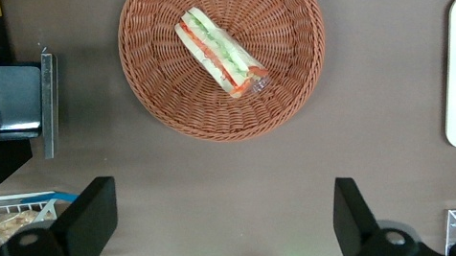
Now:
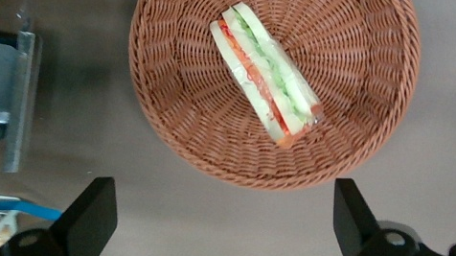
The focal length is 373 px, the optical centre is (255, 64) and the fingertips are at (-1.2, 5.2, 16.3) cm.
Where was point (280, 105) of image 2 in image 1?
[228, 69]
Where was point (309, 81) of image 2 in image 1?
[254, 54]
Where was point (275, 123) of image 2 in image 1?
[227, 81]
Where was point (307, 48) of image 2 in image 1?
[247, 31]
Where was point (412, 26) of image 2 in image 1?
[312, 1]
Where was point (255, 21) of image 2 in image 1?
[204, 18]
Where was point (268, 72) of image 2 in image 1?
[217, 49]
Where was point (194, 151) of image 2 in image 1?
[181, 121]
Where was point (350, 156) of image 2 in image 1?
[292, 102]
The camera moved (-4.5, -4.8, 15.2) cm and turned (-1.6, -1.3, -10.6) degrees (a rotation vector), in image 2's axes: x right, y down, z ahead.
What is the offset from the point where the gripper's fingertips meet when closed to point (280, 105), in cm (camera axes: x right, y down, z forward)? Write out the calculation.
Same point in image 1: (228, 69)
Lens distortion: small
With the camera's turn undone = (228, 69) rotated by (1.6, 1.3, 10.6) degrees = (237, 54)
Shift in y = 54 - 105 = -51 px
Pixels from centre = 54 - 64 = -10 px
Depth = (focal length * move down - pixels from centre * move ahead) / shift = (373 * (-4.8) - (-10) * 15.2) / (-51) = (-1790.4 - (-152)) / (-51) = -1638.4 / (-51) = 32.1 cm
Right of the camera = (x - centre x) * depth / focal length = (280 - 255) * 32.1 / 373 = 2.2 cm
Down from the camera = (y - centre y) * depth / focal length = (105 - 64) * 32.1 / 373 = 3.5 cm
Offset = (right, down, depth) - fingertips = (2.2, 3.5, 32.1) - (-1.2, 5.2, 16.3) = (3.4, -1.7, 15.8) cm
Between the fingers? no
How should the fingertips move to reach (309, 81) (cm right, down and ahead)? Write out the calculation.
Same point in image 1: (254, 54)
Lens distortion: small
With the camera's turn undone = (254, 54) rotated by (1.6, 1.3, 10.6) degrees = (265, 44)
Shift in x = 265 - 309 = -44 px
Pixels from centre = 265 - 255 = 10 px
Depth = (focal length * move right - pixels from centre * move ahead) / shift = (373 * (-4.5) - 10 * 15.2) / (-44) = (-1678.5 - 152) / (-44) = -1830.5 / (-44) = 41.6 cm
Right of the camera = (x - centre x) * depth / focal length = (309 - 255) * 41.6 / 373 = 6.0 cm
Down from the camera = (y - centre y) * depth / focal length = (81 - 64) * 41.6 / 373 = 1.9 cm
Offset = (right, down, depth) - fingertips = (6.0, 1.9, 41.6) - (-1.2, 5.2, 16.3) = (7.2, -3.3, 25.3) cm
Between the fingers? no
